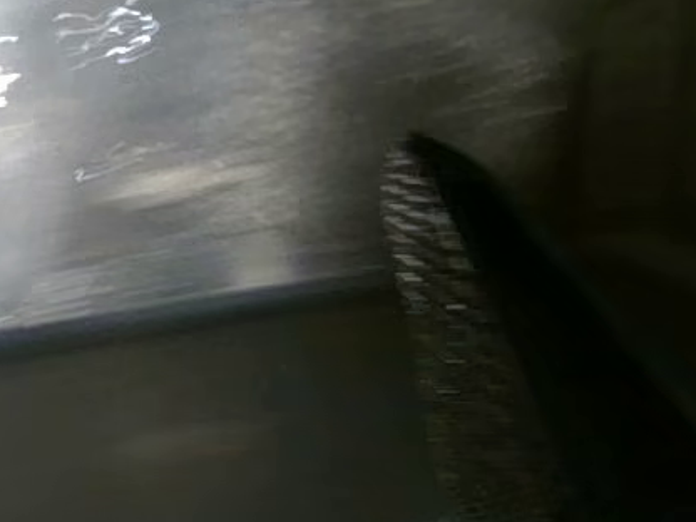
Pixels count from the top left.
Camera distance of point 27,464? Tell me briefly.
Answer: Close to 41.7 centimetres.
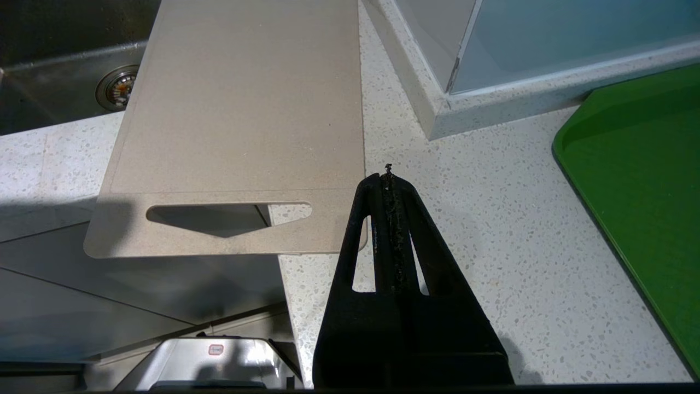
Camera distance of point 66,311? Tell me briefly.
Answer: Close to 61.7 centimetres.
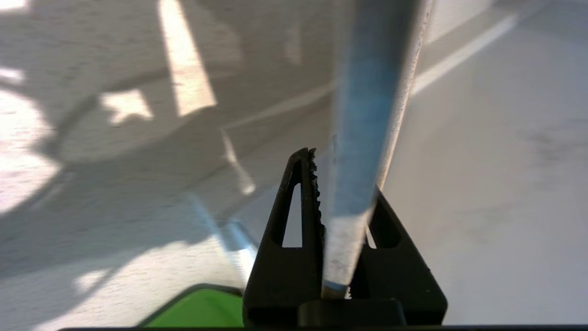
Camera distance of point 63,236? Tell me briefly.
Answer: Close to 19.2 centimetres.
